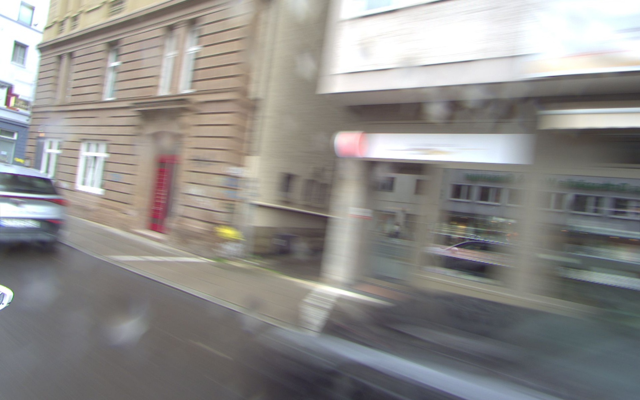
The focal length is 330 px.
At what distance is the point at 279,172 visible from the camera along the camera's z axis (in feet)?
31.6

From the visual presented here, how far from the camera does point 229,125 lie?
790 centimetres

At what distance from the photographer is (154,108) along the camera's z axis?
900cm

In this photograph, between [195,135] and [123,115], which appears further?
[123,115]

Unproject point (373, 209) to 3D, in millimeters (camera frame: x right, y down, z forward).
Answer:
(1096, 5, 6958)

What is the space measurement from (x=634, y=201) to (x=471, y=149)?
7.38m

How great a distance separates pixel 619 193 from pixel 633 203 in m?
0.44

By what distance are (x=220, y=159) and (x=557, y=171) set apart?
6.73 meters

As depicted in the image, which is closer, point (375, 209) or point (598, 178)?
point (598, 178)

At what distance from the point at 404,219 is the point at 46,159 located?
48.2 feet

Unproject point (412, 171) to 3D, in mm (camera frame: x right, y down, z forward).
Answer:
(1811, -717, 6575)

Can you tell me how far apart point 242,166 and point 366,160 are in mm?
3450

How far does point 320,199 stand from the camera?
12.0 meters

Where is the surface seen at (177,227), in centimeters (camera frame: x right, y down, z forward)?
(-373, 47, 852)

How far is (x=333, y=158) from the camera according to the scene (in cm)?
1214

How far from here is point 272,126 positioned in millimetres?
9140

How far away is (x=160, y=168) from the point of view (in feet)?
32.7

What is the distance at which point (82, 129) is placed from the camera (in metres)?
11.9

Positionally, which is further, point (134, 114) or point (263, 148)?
point (134, 114)

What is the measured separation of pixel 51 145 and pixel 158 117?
807 centimetres

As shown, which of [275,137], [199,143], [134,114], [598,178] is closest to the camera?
[598,178]

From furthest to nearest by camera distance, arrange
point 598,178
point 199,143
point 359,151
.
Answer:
point 199,143 > point 359,151 > point 598,178

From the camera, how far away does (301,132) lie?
1028 cm
